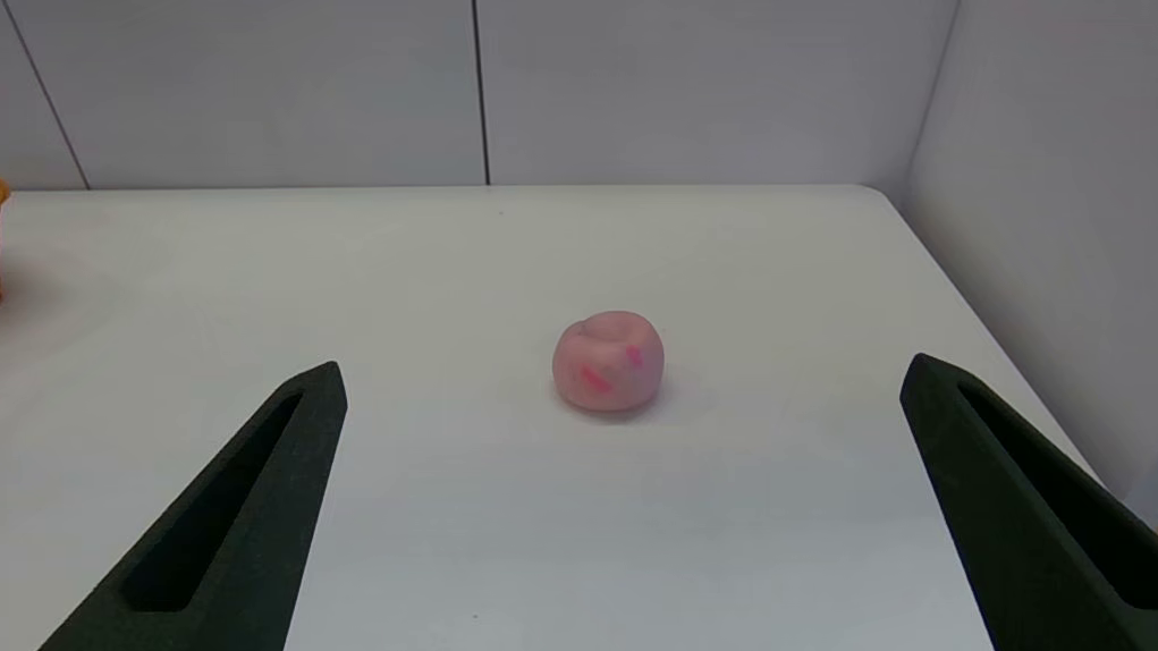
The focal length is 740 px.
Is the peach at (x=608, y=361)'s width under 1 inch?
nope
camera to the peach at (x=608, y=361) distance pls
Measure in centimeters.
about 39.1 centimeters
